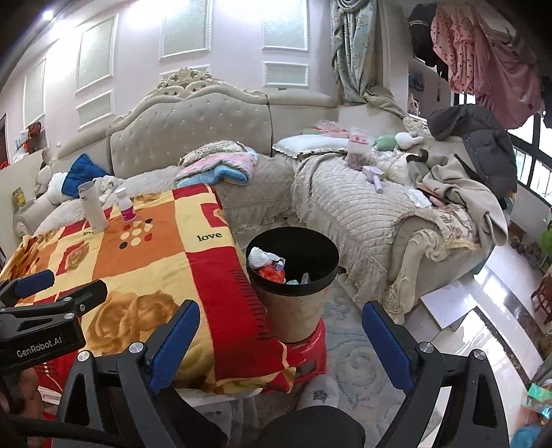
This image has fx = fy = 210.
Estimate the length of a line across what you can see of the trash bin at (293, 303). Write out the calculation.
Actual size ~ 25.6 cm
Edge pixels: (278, 228), (317, 323)
Apparent size = sqrt((317 - 278)**2 + (323 - 228)**2) = 103 px
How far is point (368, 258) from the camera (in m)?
0.791
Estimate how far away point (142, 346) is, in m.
0.072
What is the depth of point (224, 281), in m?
0.358
